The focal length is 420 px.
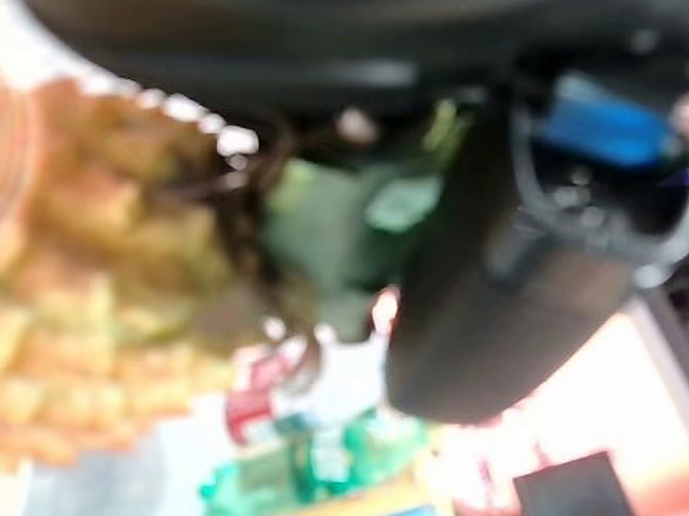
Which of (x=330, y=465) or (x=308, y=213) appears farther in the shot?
(x=330, y=465)

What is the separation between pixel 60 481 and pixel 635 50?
350 millimetres

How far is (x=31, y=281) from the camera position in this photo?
8.9 cm

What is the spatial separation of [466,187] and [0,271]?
0.090 m

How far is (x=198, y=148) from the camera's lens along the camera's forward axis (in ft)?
0.334

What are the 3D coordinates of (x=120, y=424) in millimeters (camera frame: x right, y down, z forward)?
(-57, 43, 112)

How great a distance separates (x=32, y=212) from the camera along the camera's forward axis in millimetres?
93

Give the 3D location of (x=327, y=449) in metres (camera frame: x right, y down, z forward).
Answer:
(-0.014, 0.170, 0.369)

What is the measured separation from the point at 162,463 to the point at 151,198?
0.335 m

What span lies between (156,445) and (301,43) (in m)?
0.390

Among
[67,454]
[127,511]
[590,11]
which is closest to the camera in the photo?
[590,11]

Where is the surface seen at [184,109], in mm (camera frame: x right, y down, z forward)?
(-35, -33, 99)

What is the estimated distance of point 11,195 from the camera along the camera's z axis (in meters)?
0.093

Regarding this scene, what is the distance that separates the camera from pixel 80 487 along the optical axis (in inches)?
11.18

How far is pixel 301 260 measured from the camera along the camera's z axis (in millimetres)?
108

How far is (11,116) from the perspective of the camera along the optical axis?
10.0cm

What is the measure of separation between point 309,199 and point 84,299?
0.166 feet

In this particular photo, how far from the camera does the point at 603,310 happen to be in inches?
2.18

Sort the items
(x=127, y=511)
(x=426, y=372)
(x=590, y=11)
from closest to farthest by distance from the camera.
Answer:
(x=590, y=11)
(x=426, y=372)
(x=127, y=511)

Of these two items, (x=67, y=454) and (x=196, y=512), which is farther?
(x=196, y=512)

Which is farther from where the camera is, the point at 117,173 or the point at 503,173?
the point at 117,173

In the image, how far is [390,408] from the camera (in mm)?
104

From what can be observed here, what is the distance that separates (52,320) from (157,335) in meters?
0.020
